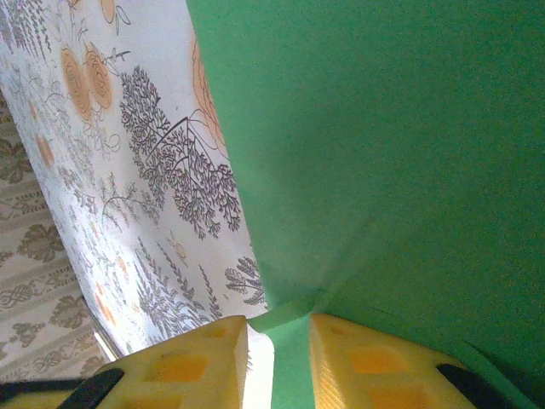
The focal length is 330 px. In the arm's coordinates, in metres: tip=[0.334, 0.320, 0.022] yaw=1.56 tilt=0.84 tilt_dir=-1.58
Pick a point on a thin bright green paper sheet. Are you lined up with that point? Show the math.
Thin bright green paper sheet: pixel (383, 123)
Going straight down, the gripper lands at: (279, 331)
Offset right in the image ~ 0.020 m
Offset up in the image ~ 0.060 m
Image right, in the arm's axes = (cos(yaw), sin(yaw)) = (cos(1.56), sin(1.56)) = (0.011, 1.000)
Image up, in the arm's axes = (-sin(yaw), cos(yaw)) = (-1.000, 0.011)
Move = offset right * image right + offset up * image up = 0.020 * (0.011, 1.000) + 0.060 * (-1.000, 0.011) = (-0.060, 0.021) m
Target = tip + move = (0.334, 0.320) + (-0.060, 0.021) = (0.274, 0.341) m
Distance to move = sqrt((-0.060)**2 + 0.021**2) = 0.064 m
Lined up (within 0.02 m)? 0.064 >= 0.02, so no
